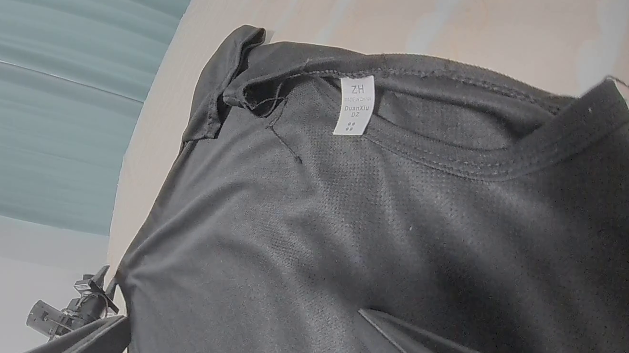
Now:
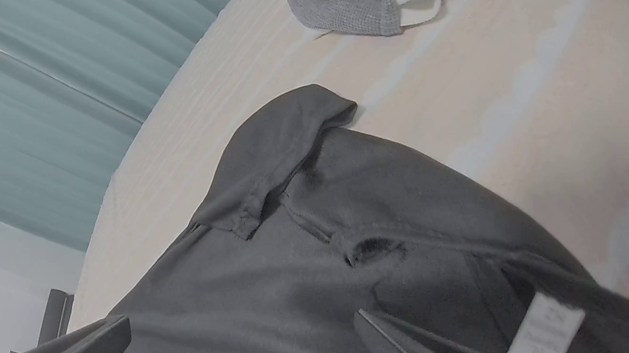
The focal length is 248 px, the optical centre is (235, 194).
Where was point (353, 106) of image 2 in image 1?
[262, 31]
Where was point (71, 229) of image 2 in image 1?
[94, 216]
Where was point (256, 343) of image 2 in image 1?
[220, 193]
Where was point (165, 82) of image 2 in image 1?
[158, 60]
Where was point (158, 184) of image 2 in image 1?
[160, 138]
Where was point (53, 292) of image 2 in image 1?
[85, 277]
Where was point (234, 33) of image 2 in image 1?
[207, 2]
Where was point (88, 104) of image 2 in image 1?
[90, 93]
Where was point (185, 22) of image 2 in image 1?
[168, 1]
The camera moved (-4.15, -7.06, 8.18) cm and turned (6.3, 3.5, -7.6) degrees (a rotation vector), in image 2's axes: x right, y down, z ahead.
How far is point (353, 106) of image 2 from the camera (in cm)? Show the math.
Match in image 1: (262, 31)
Lens distortion: too large to triangulate
Estimated depth ≈ 14.0 cm
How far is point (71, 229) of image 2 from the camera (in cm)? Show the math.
Match in image 1: (94, 216)
Lens distortion: too large to triangulate
Estimated depth ≈ 207.4 cm
